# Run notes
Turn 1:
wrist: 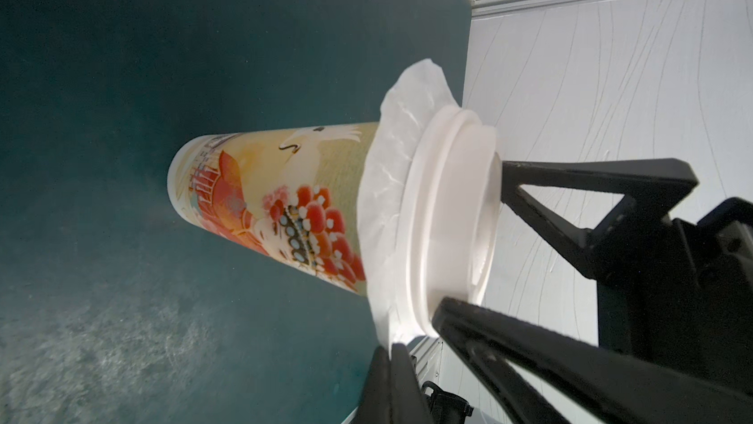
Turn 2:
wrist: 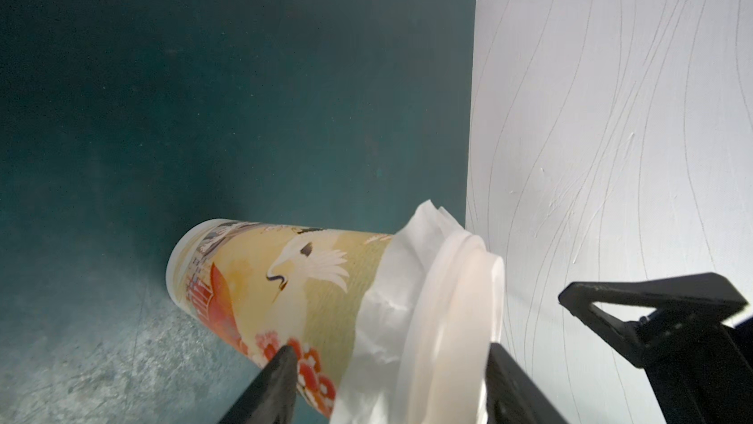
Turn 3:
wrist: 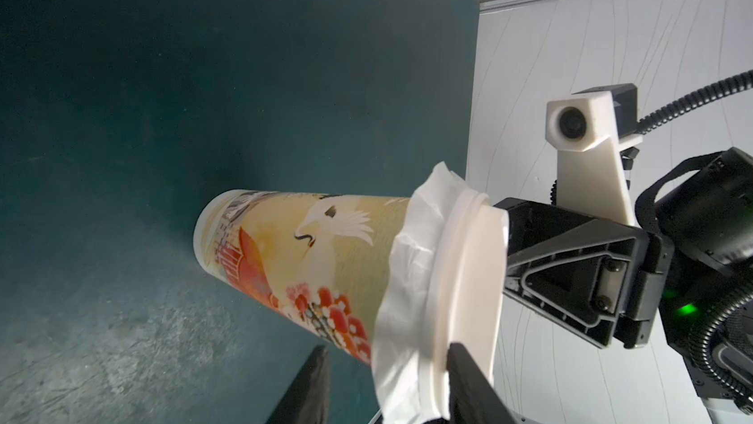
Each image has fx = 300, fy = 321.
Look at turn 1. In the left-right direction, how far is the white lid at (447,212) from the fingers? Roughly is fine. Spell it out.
right: two centimetres
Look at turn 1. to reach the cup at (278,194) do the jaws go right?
nope
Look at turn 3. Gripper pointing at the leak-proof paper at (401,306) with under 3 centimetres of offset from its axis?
yep
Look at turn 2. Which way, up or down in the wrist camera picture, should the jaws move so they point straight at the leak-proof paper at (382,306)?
up
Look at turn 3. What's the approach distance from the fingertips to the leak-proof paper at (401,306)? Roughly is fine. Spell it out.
one centimetre
